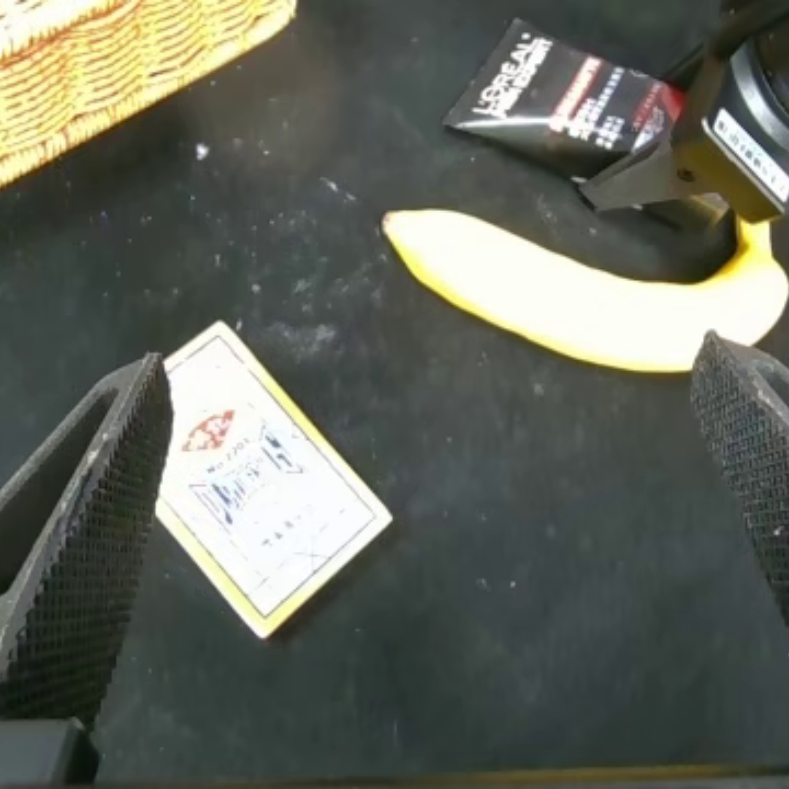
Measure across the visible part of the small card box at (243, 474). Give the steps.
Actual size ~ 6.0 cm
Edge pixels: (174, 535), (308, 419)
Apparent size = sqrt((308 - 174)**2 + (535 - 419)**2) = 177 px
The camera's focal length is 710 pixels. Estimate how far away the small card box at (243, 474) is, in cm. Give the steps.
Depth = focal length * actual size / apparent size = 710 * 6.0 / 177 = 24.1 cm
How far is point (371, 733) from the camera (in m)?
0.24
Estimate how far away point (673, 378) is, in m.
0.31
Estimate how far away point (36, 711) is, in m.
0.07
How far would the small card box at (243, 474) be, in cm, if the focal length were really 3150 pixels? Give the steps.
Depth = focal length * actual size / apparent size = 3150 * 6.0 / 177 = 106.8 cm
